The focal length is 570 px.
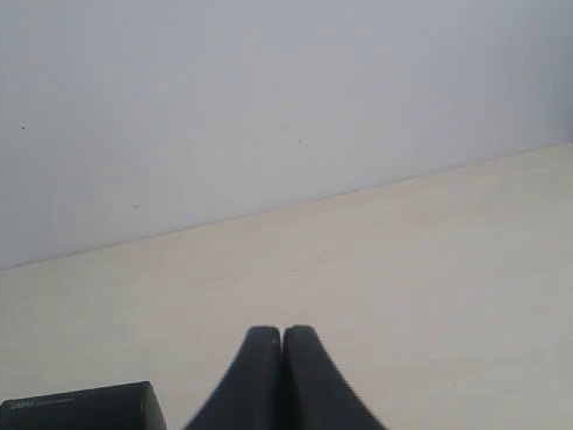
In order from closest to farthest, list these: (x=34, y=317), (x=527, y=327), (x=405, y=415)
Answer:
(x=405, y=415) → (x=527, y=327) → (x=34, y=317)

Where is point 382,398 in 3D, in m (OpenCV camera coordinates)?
(0.064, 0.123, 0.388)

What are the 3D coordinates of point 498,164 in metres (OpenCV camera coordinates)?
(0.252, -0.060, 0.688)

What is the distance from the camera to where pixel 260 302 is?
513 mm

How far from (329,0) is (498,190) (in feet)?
0.885

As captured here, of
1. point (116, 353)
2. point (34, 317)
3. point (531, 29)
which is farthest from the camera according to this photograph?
point (531, 29)

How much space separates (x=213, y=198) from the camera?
66.3 centimetres

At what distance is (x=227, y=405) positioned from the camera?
85mm

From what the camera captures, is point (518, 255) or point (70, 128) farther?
point (70, 128)

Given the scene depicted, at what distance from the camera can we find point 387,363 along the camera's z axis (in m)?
0.416

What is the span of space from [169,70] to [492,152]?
0.388 metres

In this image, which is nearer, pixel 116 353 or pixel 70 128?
pixel 116 353

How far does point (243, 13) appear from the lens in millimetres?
570

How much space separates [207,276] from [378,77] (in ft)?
0.921

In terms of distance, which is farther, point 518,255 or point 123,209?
point 123,209

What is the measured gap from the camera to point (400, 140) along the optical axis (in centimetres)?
66.3

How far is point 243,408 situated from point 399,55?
581 mm

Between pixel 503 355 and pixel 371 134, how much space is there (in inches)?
12.51

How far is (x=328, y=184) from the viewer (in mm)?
676

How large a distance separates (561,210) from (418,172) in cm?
17.0

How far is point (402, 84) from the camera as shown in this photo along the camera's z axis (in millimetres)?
631

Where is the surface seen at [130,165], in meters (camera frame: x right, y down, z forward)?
(-0.172, -0.054, 0.629)

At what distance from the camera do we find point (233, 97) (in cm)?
61.0
